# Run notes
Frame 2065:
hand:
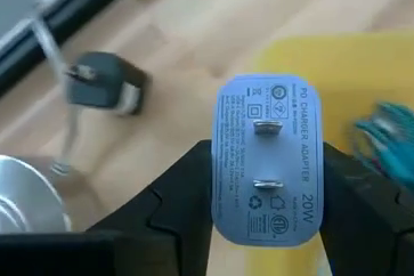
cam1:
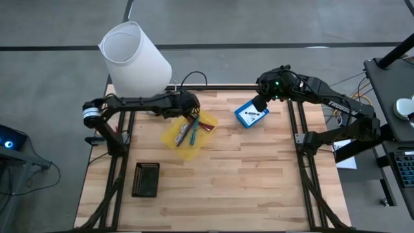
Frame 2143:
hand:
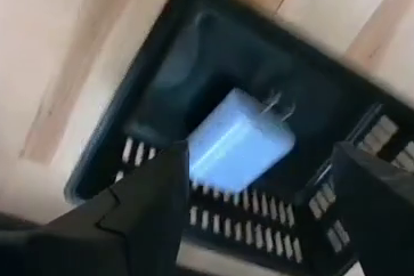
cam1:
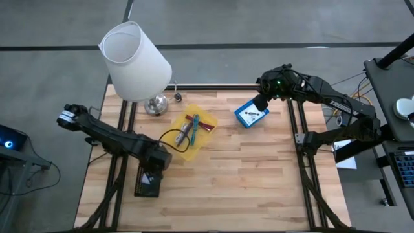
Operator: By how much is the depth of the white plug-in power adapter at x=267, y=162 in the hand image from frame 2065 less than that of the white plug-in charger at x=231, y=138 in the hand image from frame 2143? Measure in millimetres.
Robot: 90 millimetres.
